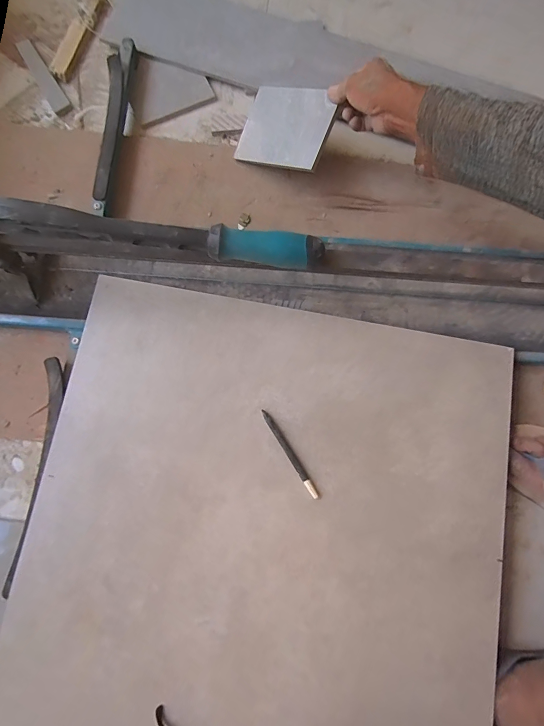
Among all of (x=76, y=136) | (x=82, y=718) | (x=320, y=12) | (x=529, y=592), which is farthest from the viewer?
(x=320, y=12)

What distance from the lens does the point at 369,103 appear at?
45.2 cm

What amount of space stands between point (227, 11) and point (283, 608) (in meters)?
0.919

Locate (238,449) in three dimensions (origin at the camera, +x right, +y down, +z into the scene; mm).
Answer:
(-45, 116, 493)

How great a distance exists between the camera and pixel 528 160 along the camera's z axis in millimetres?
345

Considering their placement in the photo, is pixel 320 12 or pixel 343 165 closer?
pixel 343 165

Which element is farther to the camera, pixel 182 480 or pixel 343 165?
pixel 343 165

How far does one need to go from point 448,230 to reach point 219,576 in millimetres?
613

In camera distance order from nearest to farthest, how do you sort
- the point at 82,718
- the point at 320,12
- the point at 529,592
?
the point at 82,718 → the point at 529,592 → the point at 320,12

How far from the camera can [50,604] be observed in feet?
1.473

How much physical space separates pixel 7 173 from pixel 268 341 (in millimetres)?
512

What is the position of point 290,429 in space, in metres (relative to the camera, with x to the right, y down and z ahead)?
(0.025, 0.088, 0.491)

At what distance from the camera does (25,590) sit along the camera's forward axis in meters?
0.454

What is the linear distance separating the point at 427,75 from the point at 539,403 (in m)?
0.589

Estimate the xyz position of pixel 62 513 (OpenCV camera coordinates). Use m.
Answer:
(-0.265, 0.189, 0.465)

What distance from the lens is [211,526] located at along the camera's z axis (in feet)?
1.545

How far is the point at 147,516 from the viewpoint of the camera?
468 mm

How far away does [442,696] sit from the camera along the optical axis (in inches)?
17.32

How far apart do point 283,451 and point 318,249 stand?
259mm

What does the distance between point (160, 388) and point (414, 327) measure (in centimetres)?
36.8

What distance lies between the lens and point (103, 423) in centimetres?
48.5

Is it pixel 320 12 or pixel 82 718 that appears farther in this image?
pixel 320 12

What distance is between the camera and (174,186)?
1.930 ft
